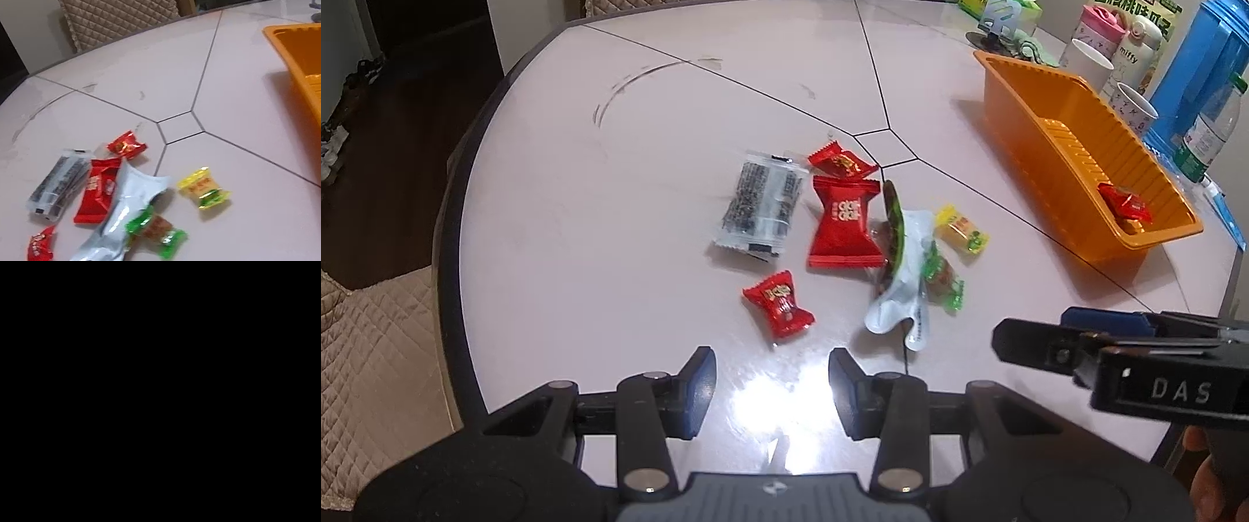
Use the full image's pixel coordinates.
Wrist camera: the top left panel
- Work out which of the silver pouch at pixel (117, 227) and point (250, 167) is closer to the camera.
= silver pouch at pixel (117, 227)
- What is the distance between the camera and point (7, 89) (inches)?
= 102.5
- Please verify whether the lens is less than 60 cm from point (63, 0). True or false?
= False.
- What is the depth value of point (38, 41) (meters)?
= 1.394
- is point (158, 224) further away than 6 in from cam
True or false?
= True.
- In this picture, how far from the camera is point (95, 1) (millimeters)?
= 1128
